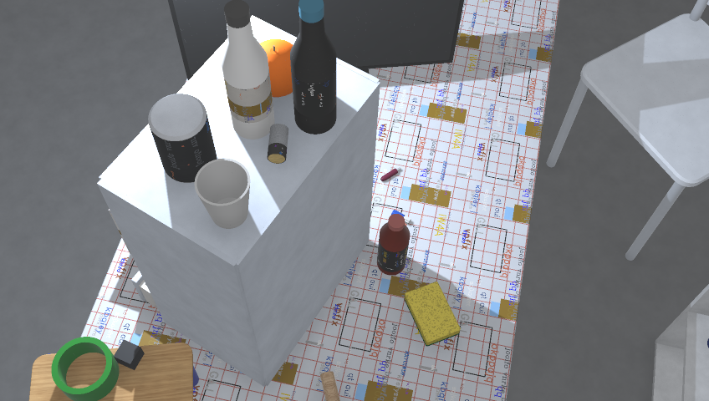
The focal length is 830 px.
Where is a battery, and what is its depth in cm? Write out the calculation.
Pixel: (277, 144)
Edge pixels: (276, 163), (279, 124)
Span in the image = √((279 − 276)² + (163 − 124)²) = 39 px
Real span ≈ 5.5 cm
Depth = focal length × real span ÷ span in the image = 830 × 5.5 ÷ 39 = 117.1 cm
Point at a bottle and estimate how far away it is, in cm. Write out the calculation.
Pixel: (313, 72)
Edge pixels: (291, 68), (335, 65)
Span in the image = √((335 − 291)² + (68 − 65)²) = 44 px
Real span ≈ 5.7 cm
Depth = focal length × real span ÷ span in the image = 830 × 5.7 ÷ 44 = 107.5 cm
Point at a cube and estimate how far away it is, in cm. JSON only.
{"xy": [129, 354], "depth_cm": 134.2}
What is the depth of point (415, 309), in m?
1.566
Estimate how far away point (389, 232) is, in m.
1.511
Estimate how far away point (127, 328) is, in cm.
156.5
